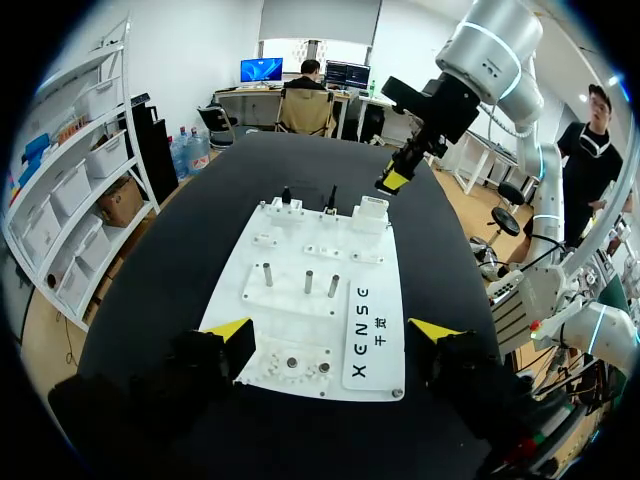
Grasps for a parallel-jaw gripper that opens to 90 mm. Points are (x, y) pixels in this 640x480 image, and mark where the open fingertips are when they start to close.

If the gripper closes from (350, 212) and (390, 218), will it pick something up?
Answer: Yes

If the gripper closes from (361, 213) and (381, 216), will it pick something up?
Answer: No

